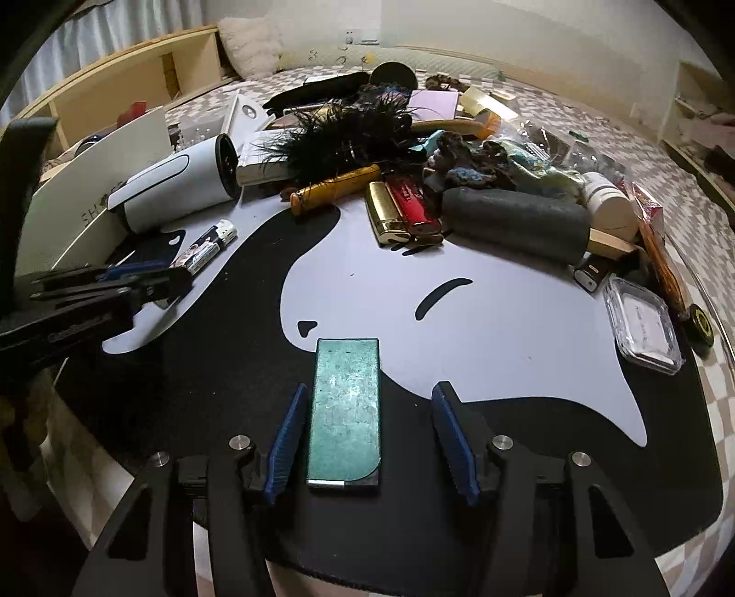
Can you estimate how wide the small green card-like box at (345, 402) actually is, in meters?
0.027 meters

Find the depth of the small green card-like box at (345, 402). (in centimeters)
10.9 centimeters

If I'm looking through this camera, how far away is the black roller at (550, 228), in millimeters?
153 millimeters

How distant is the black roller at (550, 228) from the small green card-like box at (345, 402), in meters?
0.163 meters

